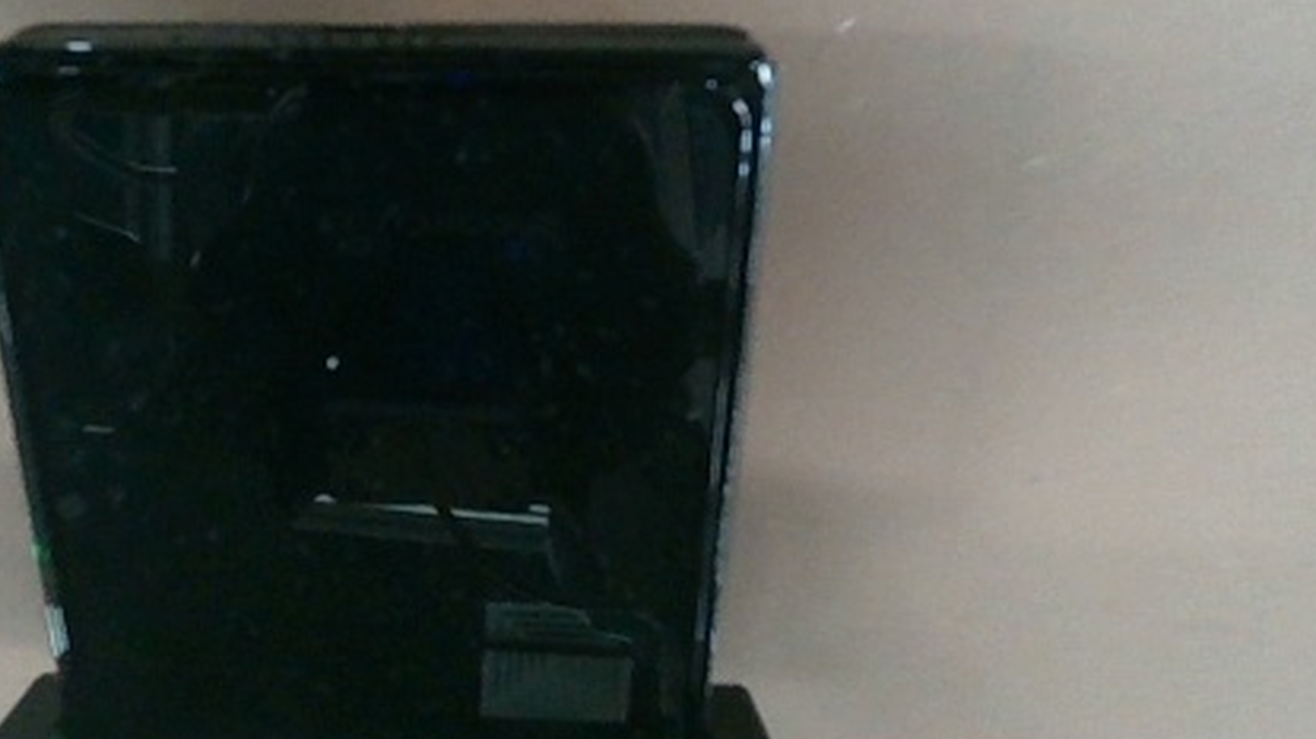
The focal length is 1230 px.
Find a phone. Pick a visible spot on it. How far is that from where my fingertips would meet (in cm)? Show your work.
Where the fingertips would meet: at (402, 727), depth ≈ 16.4 cm
Phone: at (372, 306), depth ≈ 11.5 cm
Ahead = object depth − fingertip depth = 11.5 − 16.4 = -4.9 cm
Right of the fingertips ≈ 0.0 cm
Down from the fingertips ≈ -5.7 cm
Total distance = √(ahead² + right² + down²) = √((-4.9)² + 0.0² + (-5.7)²) = 7.5 cm
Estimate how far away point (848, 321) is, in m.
0.153
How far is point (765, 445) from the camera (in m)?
0.160
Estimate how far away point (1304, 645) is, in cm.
16.6
